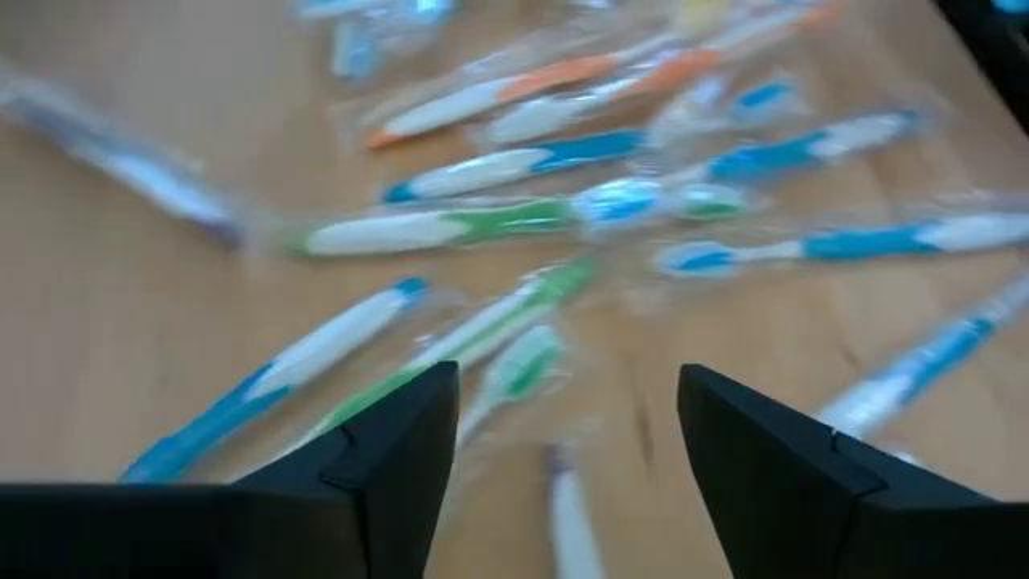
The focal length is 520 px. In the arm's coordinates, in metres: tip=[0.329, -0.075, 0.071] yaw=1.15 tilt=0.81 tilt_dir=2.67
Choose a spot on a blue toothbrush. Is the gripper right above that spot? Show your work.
Blue toothbrush: pixel (981, 232)
Spot straight below the gripper: (536, 449)
Gap right in the image ≈ 0.190 m
Gap up in the image ≈ 0.090 m
Image right, in the arm's axes = (cos(yaw), sin(yaw)) = (cos(1.15), sin(1.15)) = (0.408, 0.913)
Image up, in the arm's axes = (-sin(yaw), cos(yaw)) = (-0.913, 0.408)
Move = gap right × image right + gap up × image up = 0.190 × (0.408, 0.913) + 0.090 × (-0.913, 0.408) = (-0.005, 0.210) m
New position = tip + move = (0.329, -0.075) + (-0.005, 0.210) = (0.324, 0.135) m
Length of the move = √((-0.005)² + 0.210²) = 0.210 m
Lined up (within 0.02 m)? 0.210 ≥ 0.02, so no
